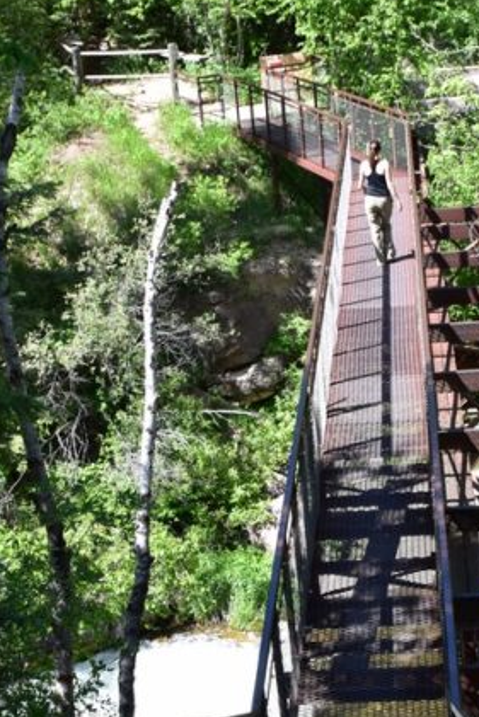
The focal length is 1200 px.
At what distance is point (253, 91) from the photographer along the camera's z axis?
100ft

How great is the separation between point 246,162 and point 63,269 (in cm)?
929

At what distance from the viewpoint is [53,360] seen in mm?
20488

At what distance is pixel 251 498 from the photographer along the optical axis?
925 inches

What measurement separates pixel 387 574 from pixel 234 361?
14077 mm

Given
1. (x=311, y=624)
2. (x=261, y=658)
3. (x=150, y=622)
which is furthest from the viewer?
(x=150, y=622)

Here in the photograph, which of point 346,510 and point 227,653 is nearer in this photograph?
point 346,510

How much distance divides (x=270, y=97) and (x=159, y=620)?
1377 cm

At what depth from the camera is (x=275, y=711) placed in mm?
10856

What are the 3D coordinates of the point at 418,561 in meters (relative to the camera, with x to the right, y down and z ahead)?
(1.85, 2.10, 12.24)

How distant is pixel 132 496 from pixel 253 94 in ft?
59.5

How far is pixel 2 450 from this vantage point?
17.4 m

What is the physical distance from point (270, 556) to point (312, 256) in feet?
26.6

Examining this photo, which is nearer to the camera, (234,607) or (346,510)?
(346,510)

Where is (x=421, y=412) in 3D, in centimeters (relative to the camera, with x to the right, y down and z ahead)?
(223, 67, 1459)

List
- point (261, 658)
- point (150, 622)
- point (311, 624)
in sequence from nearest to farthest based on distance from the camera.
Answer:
point (261, 658) < point (311, 624) < point (150, 622)

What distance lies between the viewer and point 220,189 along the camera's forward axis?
28241 millimetres

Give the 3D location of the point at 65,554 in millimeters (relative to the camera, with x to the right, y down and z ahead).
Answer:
(-1804, 2044, 12486)

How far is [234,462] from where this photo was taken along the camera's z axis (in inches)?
942

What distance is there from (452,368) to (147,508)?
5.57 metres

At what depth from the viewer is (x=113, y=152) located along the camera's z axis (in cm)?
2779

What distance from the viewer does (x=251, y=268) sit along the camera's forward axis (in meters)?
27.1

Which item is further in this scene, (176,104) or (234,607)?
(176,104)
